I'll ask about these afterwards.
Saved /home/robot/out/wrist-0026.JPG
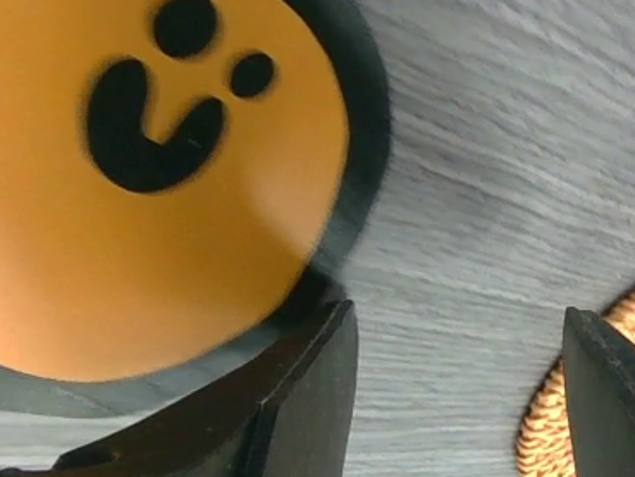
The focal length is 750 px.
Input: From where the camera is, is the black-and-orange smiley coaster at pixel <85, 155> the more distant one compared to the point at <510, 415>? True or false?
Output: False.
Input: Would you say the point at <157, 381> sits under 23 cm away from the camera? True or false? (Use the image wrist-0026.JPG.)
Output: True.
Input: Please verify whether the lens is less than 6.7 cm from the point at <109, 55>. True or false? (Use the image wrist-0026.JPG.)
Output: False.
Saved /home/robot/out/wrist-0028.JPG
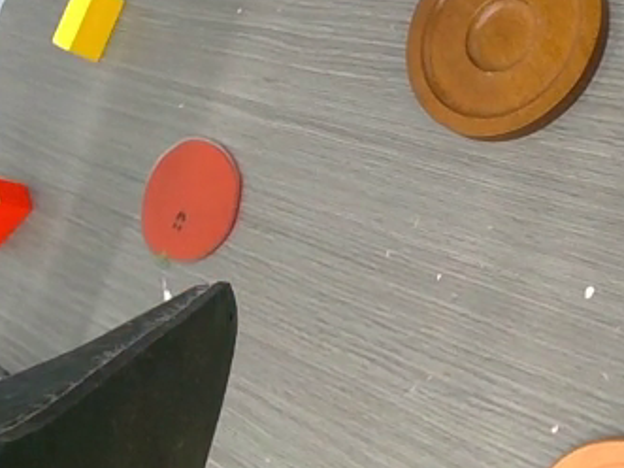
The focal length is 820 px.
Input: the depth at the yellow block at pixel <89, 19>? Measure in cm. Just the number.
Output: 61.4
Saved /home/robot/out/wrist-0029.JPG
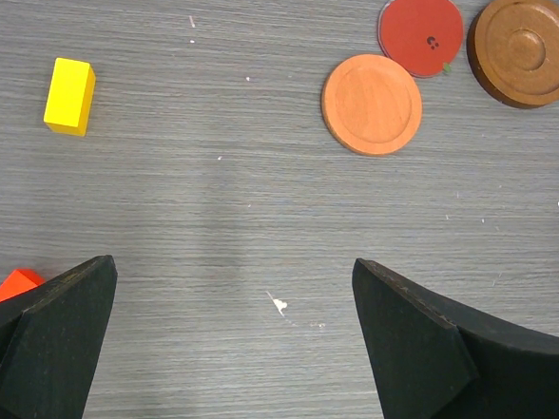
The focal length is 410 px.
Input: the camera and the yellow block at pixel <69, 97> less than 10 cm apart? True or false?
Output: False.
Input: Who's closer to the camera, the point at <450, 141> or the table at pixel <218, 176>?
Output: table at pixel <218, 176>
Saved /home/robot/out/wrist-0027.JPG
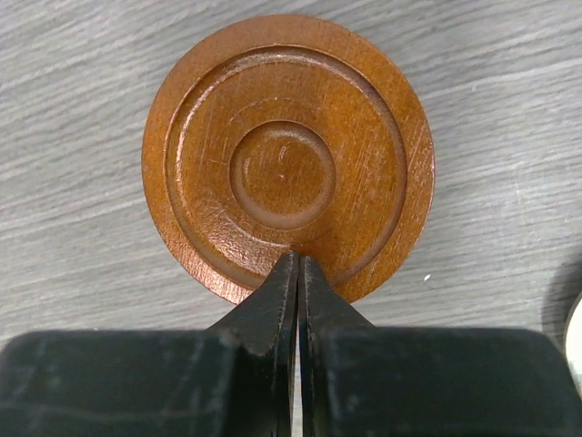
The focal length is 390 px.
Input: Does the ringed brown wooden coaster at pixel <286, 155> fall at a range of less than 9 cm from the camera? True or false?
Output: False.
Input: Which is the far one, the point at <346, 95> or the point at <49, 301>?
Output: point at <49, 301>
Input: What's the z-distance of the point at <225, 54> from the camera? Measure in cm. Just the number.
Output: 13.4
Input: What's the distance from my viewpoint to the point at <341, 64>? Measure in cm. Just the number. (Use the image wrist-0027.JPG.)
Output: 13.1
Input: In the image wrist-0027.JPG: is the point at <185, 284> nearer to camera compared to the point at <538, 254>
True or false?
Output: False.
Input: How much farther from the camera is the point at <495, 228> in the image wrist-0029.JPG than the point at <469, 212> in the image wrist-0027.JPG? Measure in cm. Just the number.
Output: 23.8
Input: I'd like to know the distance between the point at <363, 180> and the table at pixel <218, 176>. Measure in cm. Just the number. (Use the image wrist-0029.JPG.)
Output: 12.4
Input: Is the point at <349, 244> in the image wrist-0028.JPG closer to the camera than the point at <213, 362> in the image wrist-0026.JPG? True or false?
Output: False.
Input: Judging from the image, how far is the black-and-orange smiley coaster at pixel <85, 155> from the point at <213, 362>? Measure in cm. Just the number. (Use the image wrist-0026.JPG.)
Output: 5.0
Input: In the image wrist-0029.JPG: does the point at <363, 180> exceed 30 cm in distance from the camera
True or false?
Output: True.
